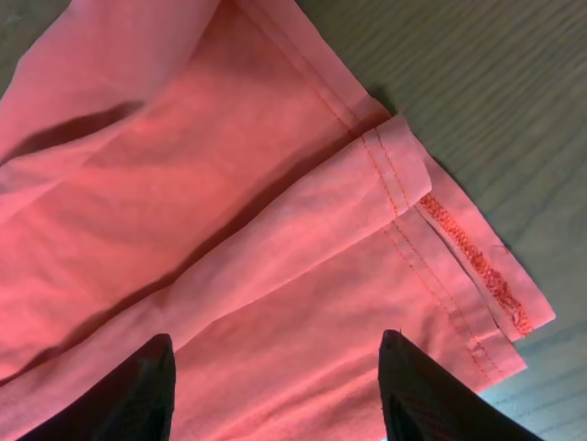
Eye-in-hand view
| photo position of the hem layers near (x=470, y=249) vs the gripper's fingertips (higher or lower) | higher |
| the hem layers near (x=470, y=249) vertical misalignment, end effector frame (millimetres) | down: 24 |
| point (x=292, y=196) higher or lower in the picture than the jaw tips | higher |
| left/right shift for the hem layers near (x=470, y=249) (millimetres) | right: 97 |
